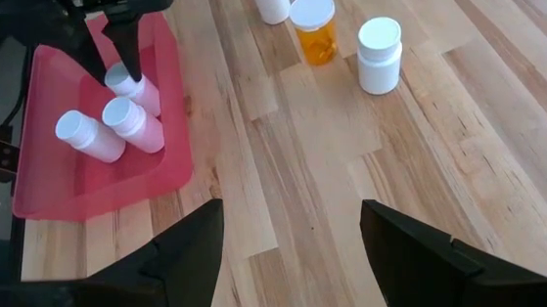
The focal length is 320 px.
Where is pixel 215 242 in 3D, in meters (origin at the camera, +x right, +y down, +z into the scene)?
(-0.017, 0.026, 0.092)

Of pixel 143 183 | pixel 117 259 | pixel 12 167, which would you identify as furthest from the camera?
pixel 12 167

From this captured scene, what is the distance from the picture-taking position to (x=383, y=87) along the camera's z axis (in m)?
0.32

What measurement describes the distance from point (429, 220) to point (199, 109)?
0.916 ft

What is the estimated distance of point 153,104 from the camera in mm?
379

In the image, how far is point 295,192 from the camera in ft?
1.05

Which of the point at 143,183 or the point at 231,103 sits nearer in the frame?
the point at 143,183

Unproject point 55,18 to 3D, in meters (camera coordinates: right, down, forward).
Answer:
(-0.182, -0.113, 0.259)

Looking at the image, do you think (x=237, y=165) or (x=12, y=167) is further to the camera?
(x=12, y=167)

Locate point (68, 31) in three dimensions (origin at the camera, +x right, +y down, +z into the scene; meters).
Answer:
(-0.196, -0.116, 0.297)

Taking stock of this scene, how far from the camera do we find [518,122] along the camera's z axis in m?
0.29

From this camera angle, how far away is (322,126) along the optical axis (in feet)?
1.11

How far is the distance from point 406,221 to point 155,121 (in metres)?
0.33

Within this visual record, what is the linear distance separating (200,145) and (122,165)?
0.350 ft

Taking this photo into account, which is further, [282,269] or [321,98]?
[321,98]

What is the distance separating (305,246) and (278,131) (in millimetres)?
126

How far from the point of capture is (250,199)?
0.33 meters

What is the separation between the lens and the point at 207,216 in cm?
8.9

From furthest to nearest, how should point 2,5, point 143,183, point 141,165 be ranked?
1. point 141,165
2. point 143,183
3. point 2,5

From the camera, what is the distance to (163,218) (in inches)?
13.70

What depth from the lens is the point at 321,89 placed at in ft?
1.17

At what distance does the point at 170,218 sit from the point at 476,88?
338 millimetres

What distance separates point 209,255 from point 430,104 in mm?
296
